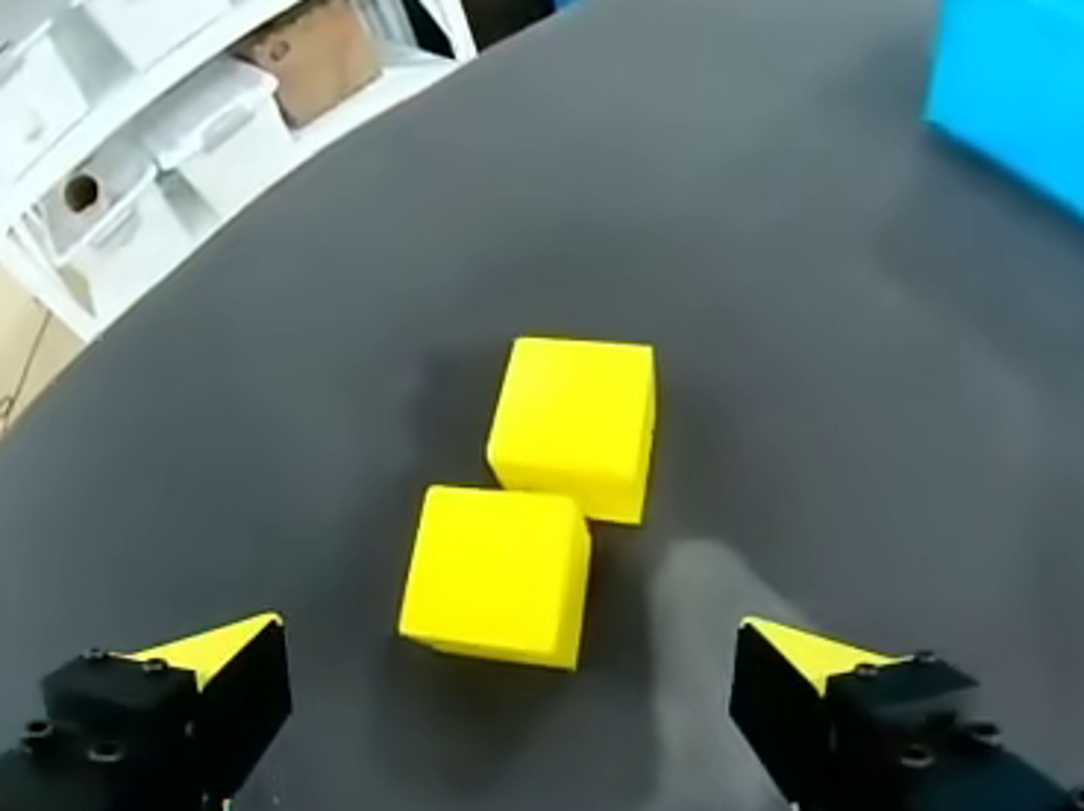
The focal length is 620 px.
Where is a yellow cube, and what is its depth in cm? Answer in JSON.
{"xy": [500, 556], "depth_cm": 11.2}
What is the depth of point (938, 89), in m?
0.165
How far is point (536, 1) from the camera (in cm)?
146.1
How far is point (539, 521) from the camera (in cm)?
11.3
